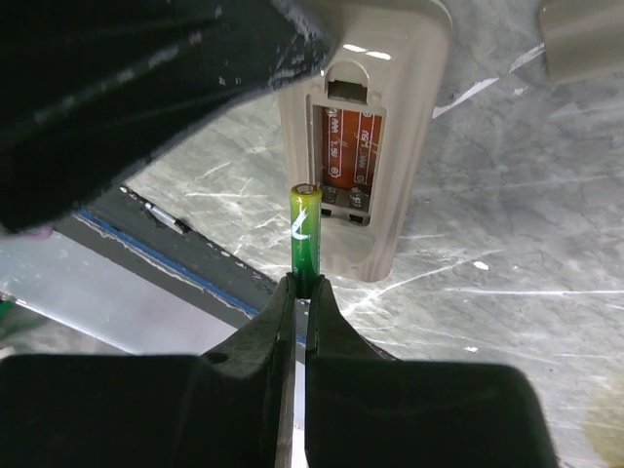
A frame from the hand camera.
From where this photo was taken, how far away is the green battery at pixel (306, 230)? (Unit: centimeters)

The green battery at pixel (306, 230) sits about 12.8 cm away.

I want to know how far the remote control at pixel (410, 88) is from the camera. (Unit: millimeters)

I'd estimate 104 mm.

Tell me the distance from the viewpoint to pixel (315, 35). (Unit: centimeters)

Pixel (315, 35) sits about 8.2 cm away.

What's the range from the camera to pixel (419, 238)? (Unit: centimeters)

Its depth is about 18.7 cm.

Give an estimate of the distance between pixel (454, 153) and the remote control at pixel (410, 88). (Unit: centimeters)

Somewhere around 4.5 cm.

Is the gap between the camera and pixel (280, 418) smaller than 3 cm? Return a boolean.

False

